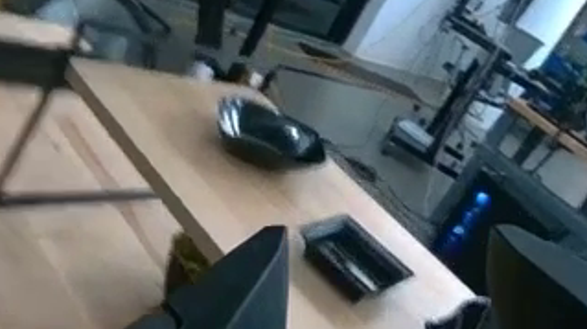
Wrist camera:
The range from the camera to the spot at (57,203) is 0.54 m.
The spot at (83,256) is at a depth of 0.50 m.
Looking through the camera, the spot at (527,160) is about 3.25 m away.
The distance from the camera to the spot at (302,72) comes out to 4.44 m.
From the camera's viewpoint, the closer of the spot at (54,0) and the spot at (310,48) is the spot at (54,0).
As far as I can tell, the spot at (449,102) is 4.19 m from the camera.
